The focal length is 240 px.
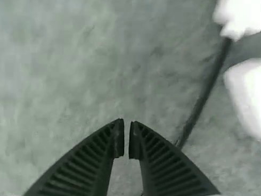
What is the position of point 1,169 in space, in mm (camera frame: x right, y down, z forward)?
(-86, 47, 168)

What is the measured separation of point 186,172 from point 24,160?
119 mm

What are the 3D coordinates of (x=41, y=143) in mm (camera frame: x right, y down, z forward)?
(-59, 30, 165)

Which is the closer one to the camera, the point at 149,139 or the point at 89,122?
the point at 149,139

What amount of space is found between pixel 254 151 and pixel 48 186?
0.139 metres

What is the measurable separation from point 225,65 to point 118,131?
9.0 centimetres

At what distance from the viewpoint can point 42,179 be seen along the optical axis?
8.8 centimetres

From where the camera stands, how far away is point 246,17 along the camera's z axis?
14.6cm

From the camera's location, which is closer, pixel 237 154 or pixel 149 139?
pixel 149 139

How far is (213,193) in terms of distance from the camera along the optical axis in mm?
82

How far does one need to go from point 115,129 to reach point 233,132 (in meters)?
0.091

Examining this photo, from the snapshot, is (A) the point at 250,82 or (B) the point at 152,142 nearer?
(B) the point at 152,142

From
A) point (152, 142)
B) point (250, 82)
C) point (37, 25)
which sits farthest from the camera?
point (37, 25)

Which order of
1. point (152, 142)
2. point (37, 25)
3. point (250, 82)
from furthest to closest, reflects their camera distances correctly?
point (37, 25), point (250, 82), point (152, 142)

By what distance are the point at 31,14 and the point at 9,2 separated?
0.015m

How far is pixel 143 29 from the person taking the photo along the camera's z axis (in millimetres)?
155

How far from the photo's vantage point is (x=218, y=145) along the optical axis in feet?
0.540

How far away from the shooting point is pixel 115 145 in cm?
11.5

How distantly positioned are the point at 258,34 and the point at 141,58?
0.263ft

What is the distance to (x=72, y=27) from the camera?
156 millimetres

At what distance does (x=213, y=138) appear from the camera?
16.4 centimetres

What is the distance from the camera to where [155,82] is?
0.160 m

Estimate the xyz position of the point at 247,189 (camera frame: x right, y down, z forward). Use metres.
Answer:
(0.083, 0.065, 0.169)
